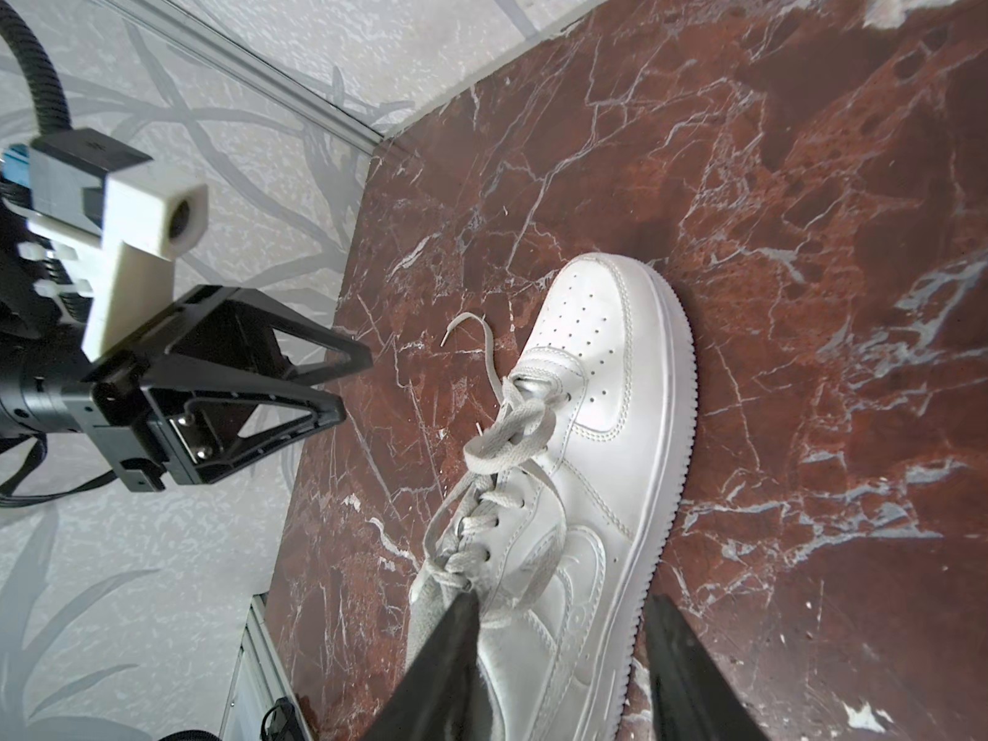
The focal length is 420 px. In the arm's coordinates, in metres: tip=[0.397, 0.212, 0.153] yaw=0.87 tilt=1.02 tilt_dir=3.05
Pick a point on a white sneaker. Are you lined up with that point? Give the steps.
White sneaker: at (569, 489)
Where the gripper would land, going straight down: (761, 560)
Error right in the image: about -0.062 m
Error up in the image: about 0.030 m
Image right, in the arm's axes = (cos(yaw), sin(yaw)) = (cos(0.87), sin(0.87)) = (0.645, 0.764)
Image up, in the arm's axes = (-sin(yaw), cos(yaw)) = (-0.764, 0.645)
Move = error right * image right + error up * image up = -0.062 * (0.645, 0.764) + 0.030 * (-0.764, 0.645) = (-0.063, -0.028) m
New position = tip + move = (0.397, 0.212) + (-0.063, -0.028) = (0.334, 0.184) m
Distance to move = sqrt((-0.063)^2 + (-0.028)^2) = 0.069 m
Lined up (within 0.02 m)? 0.069 >= 0.02, so no
